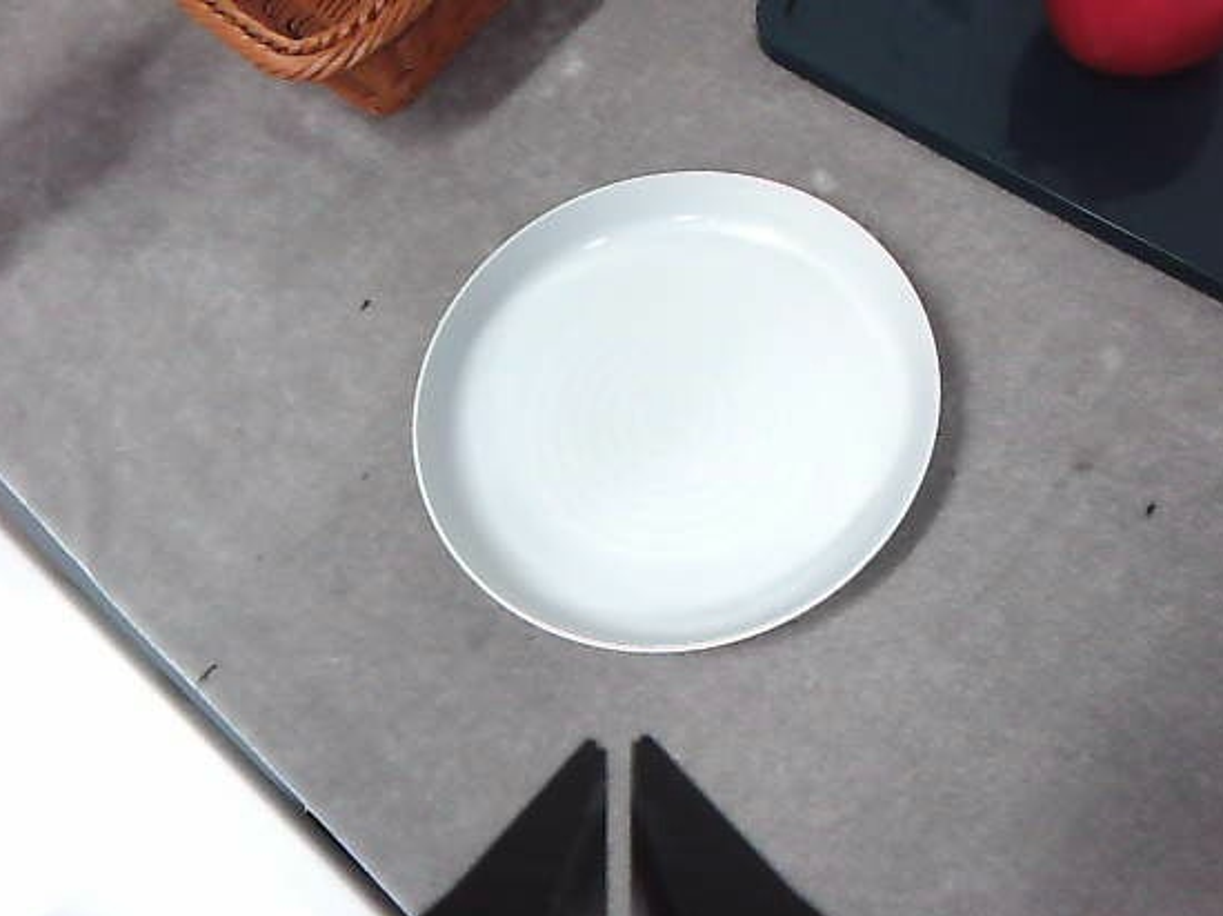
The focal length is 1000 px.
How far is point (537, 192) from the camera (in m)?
0.414
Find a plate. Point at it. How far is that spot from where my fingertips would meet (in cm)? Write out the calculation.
Where the fingertips would meet: pixel (621, 771), depth ≈ 12.3 cm
Plate: pixel (681, 407), depth ≈ 36.4 cm
Forward = object depth − fingertip depth = 36.4 − 12.3 = 24.1 cm
Right of the fingertips ≈ 2.4 cm
Down from the fingertips ≈ -7.4 cm
Straight-line distance = √(forward² + right² + down²) = √(24.1² + 2.4² + (-7.4)²) = 25.3 cm
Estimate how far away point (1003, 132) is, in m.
0.372
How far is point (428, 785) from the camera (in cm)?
34.1
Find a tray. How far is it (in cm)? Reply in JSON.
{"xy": [1043, 136], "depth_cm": 36.8}
